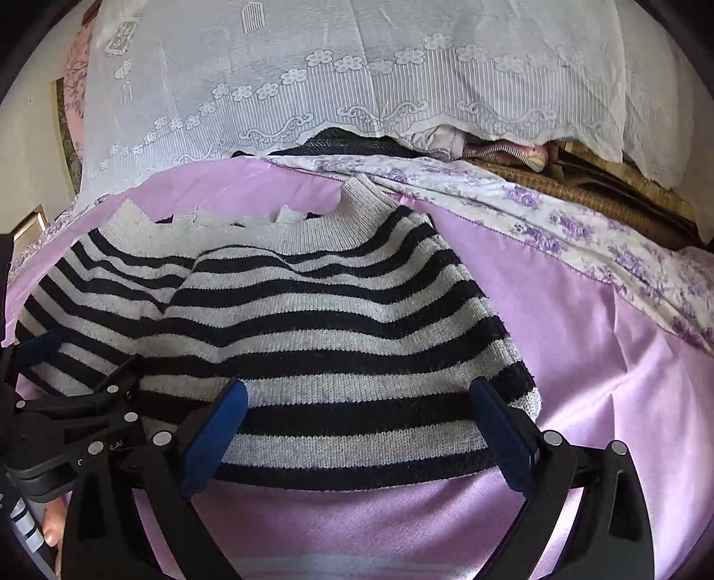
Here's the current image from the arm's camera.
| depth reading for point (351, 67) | 35.2 centimetres |
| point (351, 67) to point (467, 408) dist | 52.7 centimetres |
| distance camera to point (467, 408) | 10.5 centimetres |
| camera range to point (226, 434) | 8.6 centimetres |
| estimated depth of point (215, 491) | 8.6 centimetres |
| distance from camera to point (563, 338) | 14.9 centimetres |
